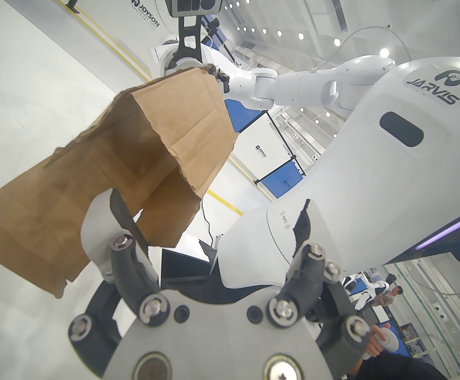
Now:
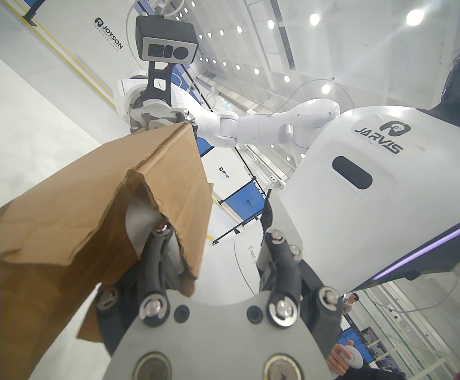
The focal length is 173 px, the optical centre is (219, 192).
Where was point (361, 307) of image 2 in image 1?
[404, 302]
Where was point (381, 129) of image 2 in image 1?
[436, 78]
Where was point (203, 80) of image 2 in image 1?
[241, 51]
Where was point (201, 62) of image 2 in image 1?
[238, 32]
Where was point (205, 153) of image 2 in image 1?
[242, 130]
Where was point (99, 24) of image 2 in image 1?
[136, 4]
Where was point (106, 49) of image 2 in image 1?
[144, 29]
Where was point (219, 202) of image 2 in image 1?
[255, 182]
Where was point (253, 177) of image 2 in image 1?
[293, 156]
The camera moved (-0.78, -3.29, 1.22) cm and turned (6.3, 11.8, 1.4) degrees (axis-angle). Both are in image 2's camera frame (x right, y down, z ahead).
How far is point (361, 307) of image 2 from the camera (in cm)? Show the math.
Same point in image 1: (404, 302)
Lens distortion: too large to triangulate
Depth ≈ 459.5 cm
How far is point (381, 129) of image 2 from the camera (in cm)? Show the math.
Same point in image 1: (436, 78)
Lens distortion: too large to triangulate
Depth ≈ 22.7 cm
